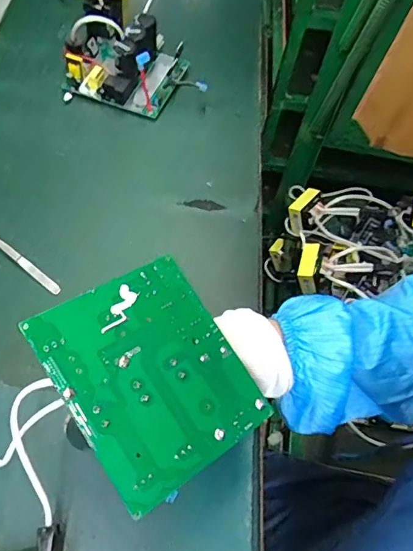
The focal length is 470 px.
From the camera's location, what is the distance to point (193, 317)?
1.099 ft

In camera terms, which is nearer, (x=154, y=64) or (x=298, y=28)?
(x=154, y=64)

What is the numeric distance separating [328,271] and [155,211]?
1.148 feet

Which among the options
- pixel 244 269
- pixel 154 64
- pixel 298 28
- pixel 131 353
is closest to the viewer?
pixel 131 353

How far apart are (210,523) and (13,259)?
321mm

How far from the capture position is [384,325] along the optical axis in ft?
1.253

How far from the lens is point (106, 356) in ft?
0.973

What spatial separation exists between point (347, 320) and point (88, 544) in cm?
26.6

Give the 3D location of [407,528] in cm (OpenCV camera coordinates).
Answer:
(11.2, 14.1, 25.6)

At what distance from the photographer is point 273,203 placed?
3.628 ft

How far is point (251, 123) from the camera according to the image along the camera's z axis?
65.2cm

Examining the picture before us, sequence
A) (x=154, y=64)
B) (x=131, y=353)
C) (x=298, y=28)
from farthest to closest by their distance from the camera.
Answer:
(x=298, y=28), (x=154, y=64), (x=131, y=353)

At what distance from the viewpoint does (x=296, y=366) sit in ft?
1.201

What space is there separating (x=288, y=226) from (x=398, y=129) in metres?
0.224

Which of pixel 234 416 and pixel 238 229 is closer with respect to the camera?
pixel 234 416

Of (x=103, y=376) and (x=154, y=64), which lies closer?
(x=103, y=376)

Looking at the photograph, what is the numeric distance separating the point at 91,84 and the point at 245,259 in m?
0.321

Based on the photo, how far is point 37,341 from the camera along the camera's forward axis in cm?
28.4

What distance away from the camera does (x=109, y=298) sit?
0.317 m

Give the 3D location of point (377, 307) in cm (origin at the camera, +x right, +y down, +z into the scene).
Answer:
(14.1, 2.7, 39.3)

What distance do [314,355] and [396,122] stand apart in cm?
53.6

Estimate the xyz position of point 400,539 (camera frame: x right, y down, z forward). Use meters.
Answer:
(0.107, 0.146, 0.253)

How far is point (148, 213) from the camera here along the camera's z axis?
0.538 m
